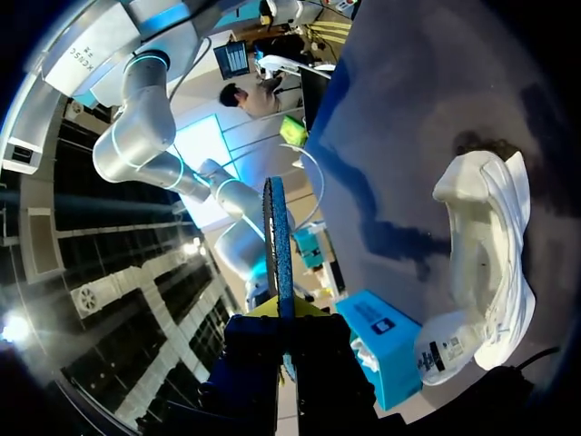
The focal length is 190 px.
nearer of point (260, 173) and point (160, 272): Point (260, 173)
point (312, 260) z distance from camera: 1.70 m
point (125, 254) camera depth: 3.46 m
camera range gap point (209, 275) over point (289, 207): 4.58 m
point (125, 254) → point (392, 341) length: 5.35 m
